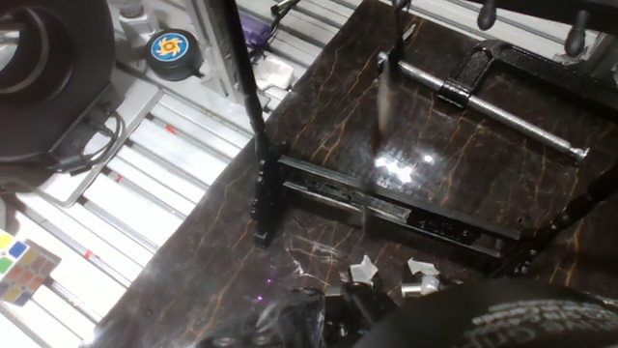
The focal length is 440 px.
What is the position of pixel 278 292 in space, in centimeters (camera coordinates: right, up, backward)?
(-3.9, -12.2, -46.4)

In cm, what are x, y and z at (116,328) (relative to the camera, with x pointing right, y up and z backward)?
(-20.5, -15.6, -45.2)

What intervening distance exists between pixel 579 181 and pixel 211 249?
1.425ft

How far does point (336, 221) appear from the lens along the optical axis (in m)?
0.500

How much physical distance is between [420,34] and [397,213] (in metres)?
0.333

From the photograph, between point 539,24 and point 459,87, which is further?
point 539,24

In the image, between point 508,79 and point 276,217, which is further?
point 508,79

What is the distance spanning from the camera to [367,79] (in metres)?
0.598

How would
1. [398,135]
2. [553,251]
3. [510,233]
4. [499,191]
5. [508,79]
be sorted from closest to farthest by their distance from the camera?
[510,233] → [553,251] → [499,191] → [398,135] → [508,79]

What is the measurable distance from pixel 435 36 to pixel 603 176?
422 millimetres

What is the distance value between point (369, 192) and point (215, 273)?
202 millimetres

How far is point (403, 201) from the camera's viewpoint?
1.234 feet

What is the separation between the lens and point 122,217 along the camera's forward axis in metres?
0.514

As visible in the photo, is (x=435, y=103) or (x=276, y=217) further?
(x=435, y=103)

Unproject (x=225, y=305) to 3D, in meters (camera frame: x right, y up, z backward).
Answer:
(-0.094, -0.135, -0.459)

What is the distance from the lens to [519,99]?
22.61 inches

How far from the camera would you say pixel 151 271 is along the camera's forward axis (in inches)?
18.89

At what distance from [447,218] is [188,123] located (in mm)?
360

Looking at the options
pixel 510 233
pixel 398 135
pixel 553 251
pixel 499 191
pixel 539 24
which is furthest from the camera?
pixel 539 24

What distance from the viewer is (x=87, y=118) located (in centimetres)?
54.7

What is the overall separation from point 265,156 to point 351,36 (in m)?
0.319

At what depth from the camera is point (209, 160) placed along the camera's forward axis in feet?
1.797

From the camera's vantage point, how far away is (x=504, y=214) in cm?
49.9
